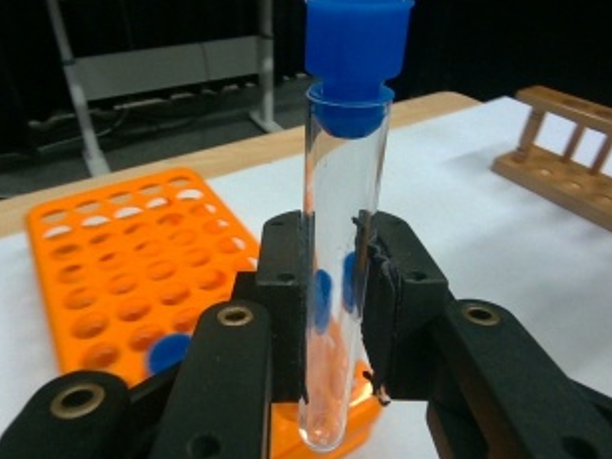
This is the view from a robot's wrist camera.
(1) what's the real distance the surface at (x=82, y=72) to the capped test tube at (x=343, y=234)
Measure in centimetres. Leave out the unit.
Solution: 169.8
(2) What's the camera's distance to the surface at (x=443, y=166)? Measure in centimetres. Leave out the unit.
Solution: 46.6
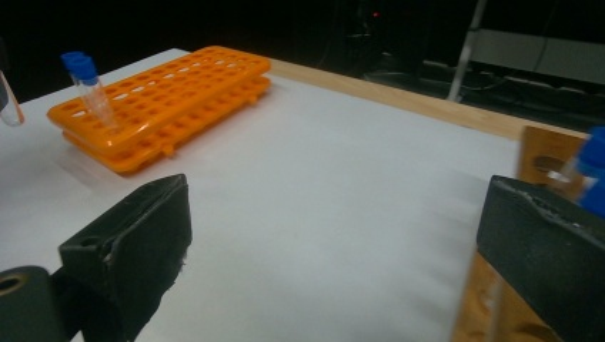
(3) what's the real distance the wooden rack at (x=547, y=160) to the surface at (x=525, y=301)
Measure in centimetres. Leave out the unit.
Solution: 15.4
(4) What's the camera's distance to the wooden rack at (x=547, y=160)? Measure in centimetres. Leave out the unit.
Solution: 18.5
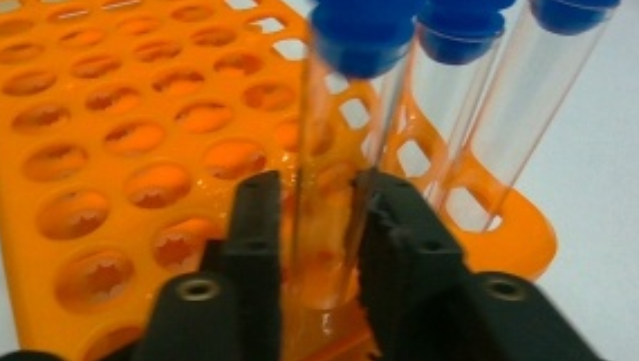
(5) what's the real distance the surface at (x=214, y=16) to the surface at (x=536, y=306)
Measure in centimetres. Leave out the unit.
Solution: 17.1
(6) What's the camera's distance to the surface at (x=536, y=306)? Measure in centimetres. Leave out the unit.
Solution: 6.8
